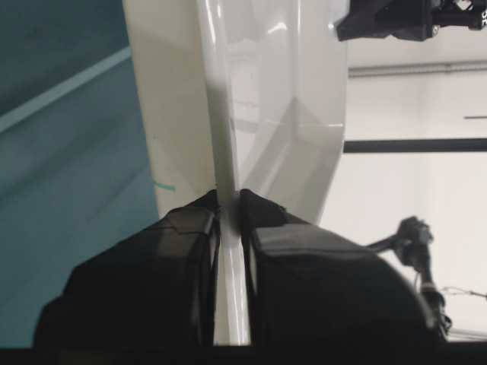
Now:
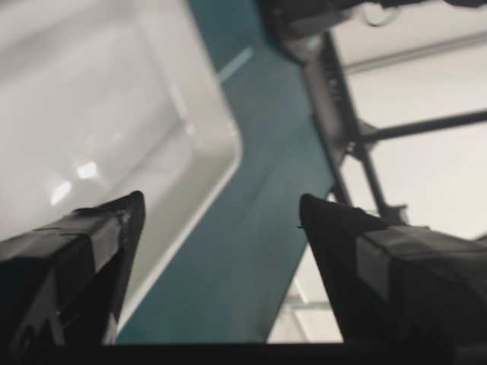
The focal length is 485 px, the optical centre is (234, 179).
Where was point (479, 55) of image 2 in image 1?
[362, 88]
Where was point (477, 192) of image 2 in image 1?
[346, 213]
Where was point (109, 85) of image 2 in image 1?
out of view
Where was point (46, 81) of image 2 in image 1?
out of view
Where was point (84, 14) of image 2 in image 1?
out of view
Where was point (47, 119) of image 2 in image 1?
out of view
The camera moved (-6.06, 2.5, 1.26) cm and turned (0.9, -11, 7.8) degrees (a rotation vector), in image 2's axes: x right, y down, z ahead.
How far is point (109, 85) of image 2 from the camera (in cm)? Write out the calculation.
In image 1: out of view, so can't triangulate
Estimated depth ≈ 40.0 cm
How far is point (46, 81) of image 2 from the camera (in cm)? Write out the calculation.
In image 1: out of view, so can't triangulate
Estimated depth ≈ 34.8 cm
